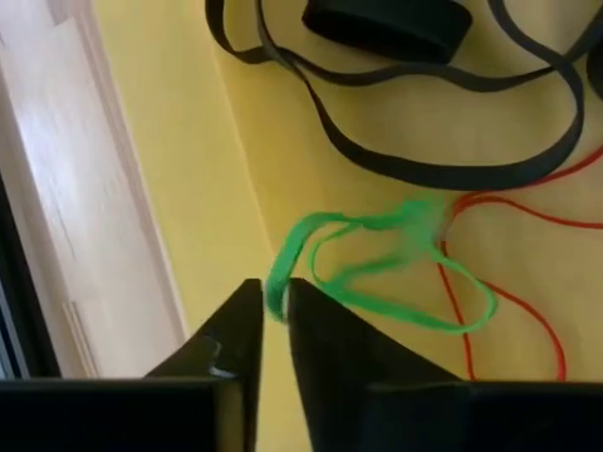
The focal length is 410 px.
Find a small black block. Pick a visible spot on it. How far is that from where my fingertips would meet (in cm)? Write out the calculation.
Where the fingertips would meet: at (283, 300), depth ≈ 11.0 cm
Small black block: at (386, 25), depth ≈ 13.5 cm
Forward = object depth - fingertip depth = 13.5 - 11.0 = 2.5 cm
Right of the fingertips ≈ 3.7 cm
Down from the fingertips ≈ -8.7 cm
Distance = √(forward² + right² + down²) = √(2.5² + 3.7² + (-8.7)²) = 9.8 cm
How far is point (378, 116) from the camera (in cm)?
15.0
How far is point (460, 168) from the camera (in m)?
0.142
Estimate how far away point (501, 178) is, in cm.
13.7
